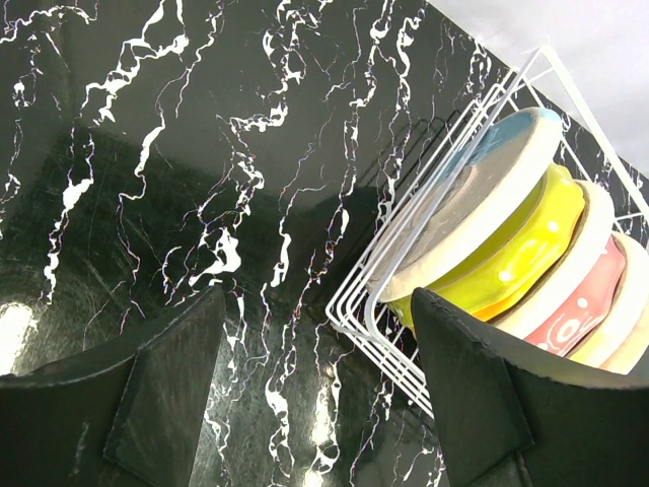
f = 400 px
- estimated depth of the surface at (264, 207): 0.373m
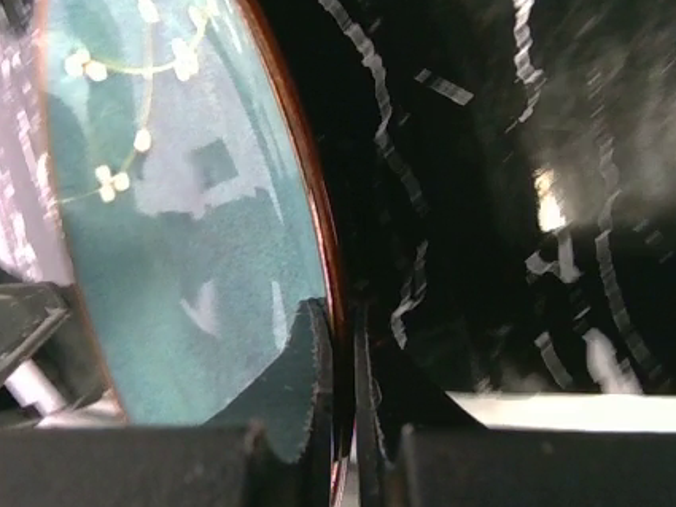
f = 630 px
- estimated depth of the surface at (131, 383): 0.269m
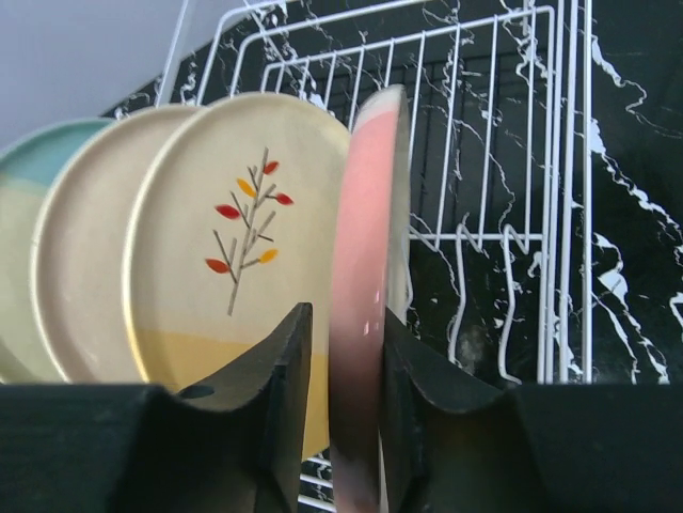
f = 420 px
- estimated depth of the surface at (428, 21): 0.396m
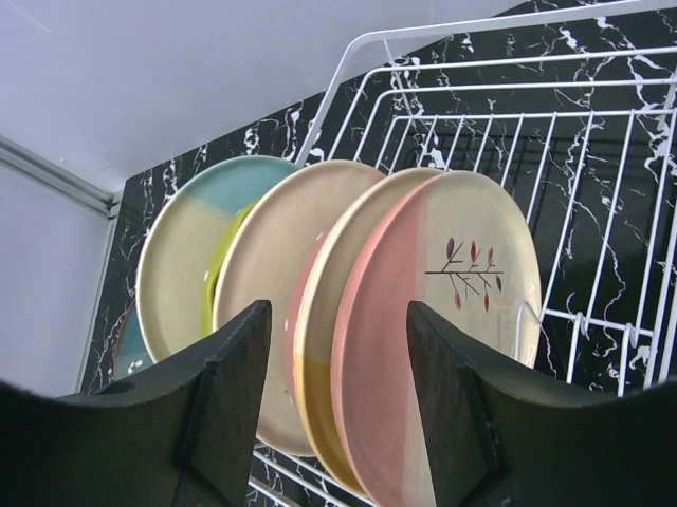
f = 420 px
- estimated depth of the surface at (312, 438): 0.204m
